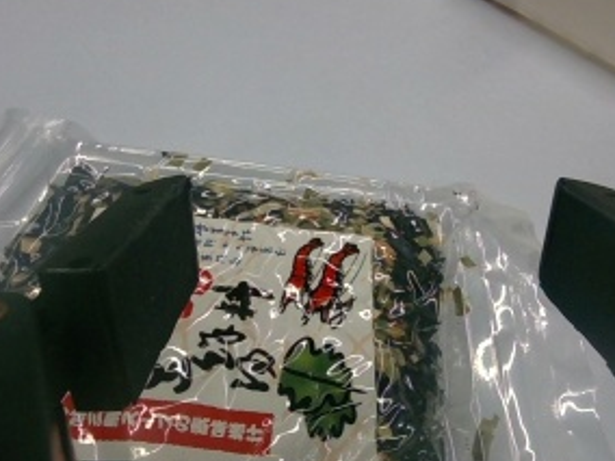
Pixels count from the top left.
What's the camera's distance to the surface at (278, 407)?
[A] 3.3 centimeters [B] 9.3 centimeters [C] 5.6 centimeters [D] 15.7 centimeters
D
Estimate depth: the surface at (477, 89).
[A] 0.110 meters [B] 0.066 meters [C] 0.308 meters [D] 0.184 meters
C
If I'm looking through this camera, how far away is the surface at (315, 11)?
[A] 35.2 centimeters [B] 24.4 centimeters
A
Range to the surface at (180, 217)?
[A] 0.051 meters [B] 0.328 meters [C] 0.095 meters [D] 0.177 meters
C
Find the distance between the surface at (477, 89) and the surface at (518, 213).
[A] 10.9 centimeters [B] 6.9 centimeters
A
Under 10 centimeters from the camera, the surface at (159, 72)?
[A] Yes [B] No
B
